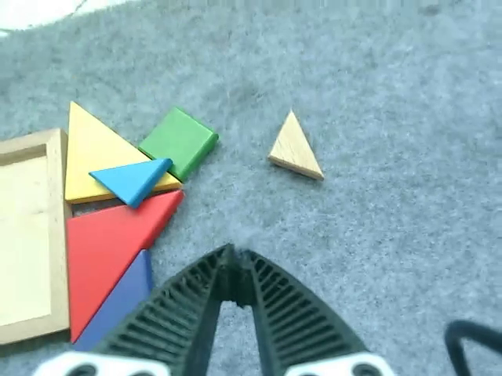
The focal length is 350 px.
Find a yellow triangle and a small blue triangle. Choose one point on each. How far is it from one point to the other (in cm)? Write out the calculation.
Yellow triangle: at (96, 148), depth: about 21.5 cm
Small blue triangle: at (131, 182), depth: about 19.6 cm
Gap across the image: about 3.5 cm
Depth gap = 21.5 - 19.6 = 1.9 cm
Distance = sqrt(gap across the image^2 + depth gap^2) = sqrt(3.5^2 + 1.9^2) = 4.0 cm
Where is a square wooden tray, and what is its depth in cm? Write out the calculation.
Pixel: (35, 211)
Opposite edges: (35, 133), (35, 336)
Size in pixels = 336 - 133 = 203 px
Physical size: about 12.1 cm
Depth = focal length * physical size / size in pixels = 350 * 12.1 / 203 = 20.9 cm
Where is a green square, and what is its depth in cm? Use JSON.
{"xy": [180, 139], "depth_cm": 21.2}
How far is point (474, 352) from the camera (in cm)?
17.1
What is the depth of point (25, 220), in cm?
21.1
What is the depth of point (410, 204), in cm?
19.7
